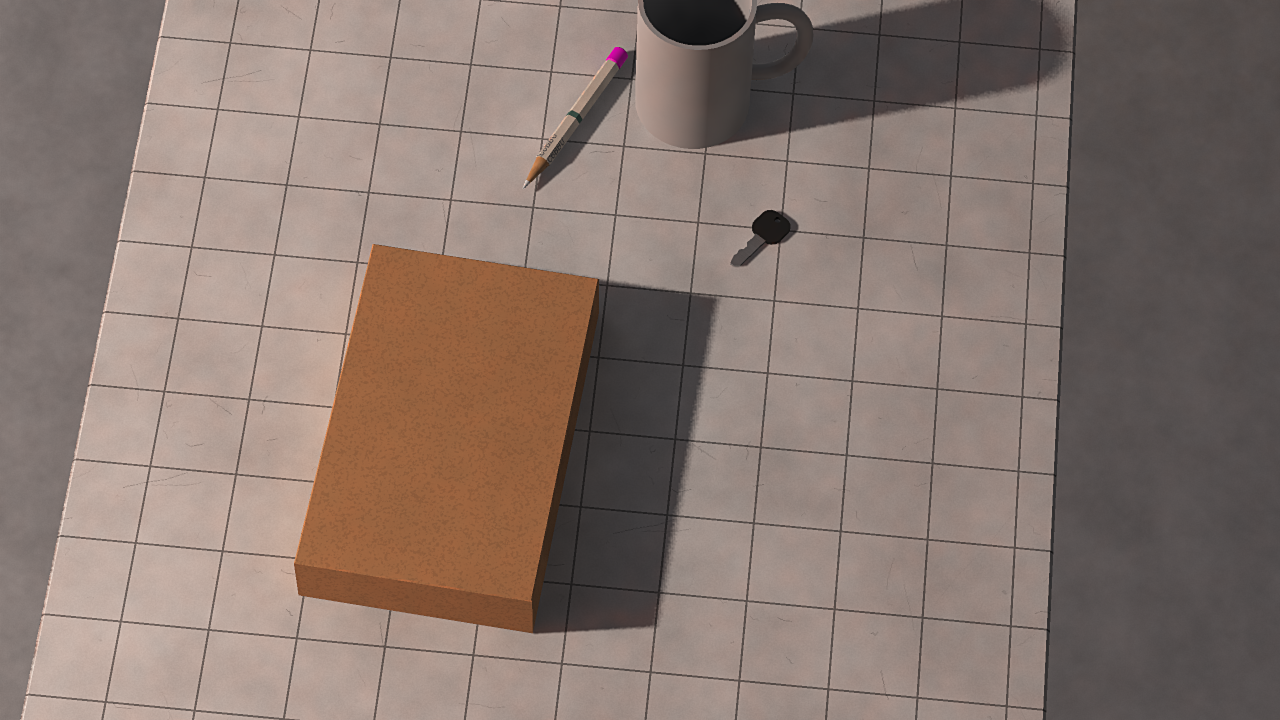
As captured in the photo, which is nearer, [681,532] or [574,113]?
[681,532]

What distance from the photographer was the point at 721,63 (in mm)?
2110

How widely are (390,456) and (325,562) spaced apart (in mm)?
75

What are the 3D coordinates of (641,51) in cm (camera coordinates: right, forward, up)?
(0.1, 213.2, 18.3)

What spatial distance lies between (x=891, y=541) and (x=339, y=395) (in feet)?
1.07

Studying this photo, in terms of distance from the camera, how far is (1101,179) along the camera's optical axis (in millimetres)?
3072

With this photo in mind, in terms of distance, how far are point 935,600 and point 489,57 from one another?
1.487ft

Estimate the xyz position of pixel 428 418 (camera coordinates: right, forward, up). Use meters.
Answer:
(-0.120, 2.038, -0.033)

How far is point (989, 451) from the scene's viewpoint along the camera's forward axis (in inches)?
81.92

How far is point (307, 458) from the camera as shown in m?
2.07

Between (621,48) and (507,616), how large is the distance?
397mm

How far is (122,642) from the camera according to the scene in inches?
79.13

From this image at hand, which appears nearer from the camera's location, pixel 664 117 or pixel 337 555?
pixel 337 555

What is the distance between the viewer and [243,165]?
7.124ft

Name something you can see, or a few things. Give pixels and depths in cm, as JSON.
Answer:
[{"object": "mug", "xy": [705, 77], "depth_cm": 211.8}, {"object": "pencil", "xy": [577, 113], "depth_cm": 218.3}]

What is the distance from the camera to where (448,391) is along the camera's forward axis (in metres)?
2.05

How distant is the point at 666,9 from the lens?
2.16 metres
